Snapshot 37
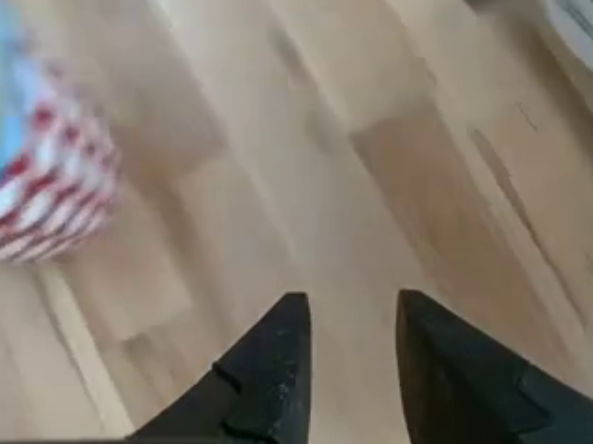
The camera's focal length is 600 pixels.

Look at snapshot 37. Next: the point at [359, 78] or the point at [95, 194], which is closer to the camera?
the point at [95, 194]
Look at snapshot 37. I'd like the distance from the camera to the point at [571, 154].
roughly 0.241 metres
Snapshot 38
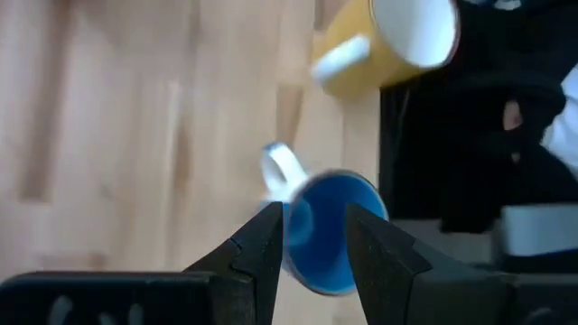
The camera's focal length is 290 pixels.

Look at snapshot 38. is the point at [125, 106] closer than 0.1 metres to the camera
no
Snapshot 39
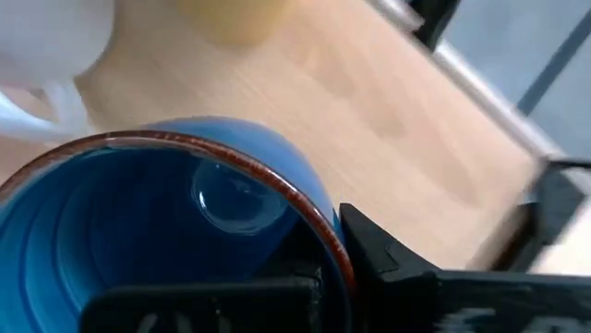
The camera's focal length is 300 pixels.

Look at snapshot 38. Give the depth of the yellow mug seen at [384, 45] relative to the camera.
roughly 0.217 metres
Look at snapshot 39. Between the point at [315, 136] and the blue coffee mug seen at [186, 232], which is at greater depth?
the point at [315, 136]
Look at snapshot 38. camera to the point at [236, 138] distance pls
roughly 0.283 metres
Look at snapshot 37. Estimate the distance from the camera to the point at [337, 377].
roughly 0.238 metres
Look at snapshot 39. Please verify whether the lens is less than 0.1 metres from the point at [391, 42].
no
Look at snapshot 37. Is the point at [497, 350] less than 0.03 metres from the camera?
no
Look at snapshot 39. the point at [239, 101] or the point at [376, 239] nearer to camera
the point at [376, 239]
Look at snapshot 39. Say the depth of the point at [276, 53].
roughly 0.214 metres
